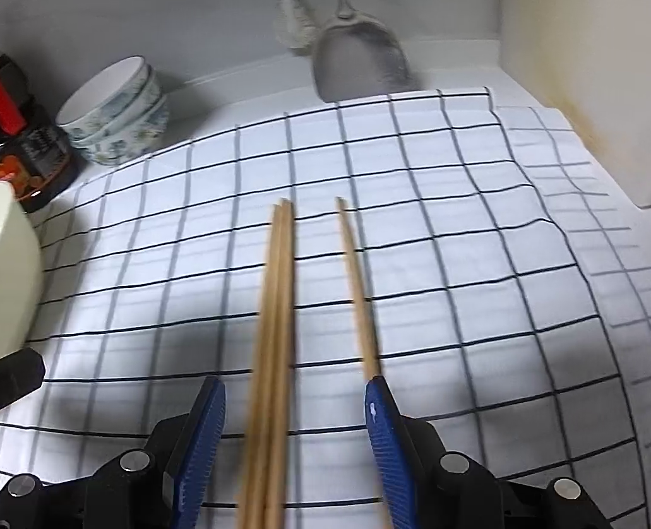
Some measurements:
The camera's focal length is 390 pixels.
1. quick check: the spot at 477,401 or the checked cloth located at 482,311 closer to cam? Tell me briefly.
Looks like the spot at 477,401.
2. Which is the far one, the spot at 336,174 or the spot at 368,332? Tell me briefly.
The spot at 336,174 is deeper.
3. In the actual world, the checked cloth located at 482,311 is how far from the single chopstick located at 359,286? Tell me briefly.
It comes to 7.7 centimetres.
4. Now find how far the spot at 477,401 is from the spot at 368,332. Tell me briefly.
About 7.3 centimetres.
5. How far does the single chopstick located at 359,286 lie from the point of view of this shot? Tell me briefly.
Close to 24.1 centimetres.
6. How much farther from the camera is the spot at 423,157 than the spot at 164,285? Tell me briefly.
The gap is 4.2 centimetres.
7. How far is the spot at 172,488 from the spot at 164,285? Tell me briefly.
Close to 22.2 centimetres.
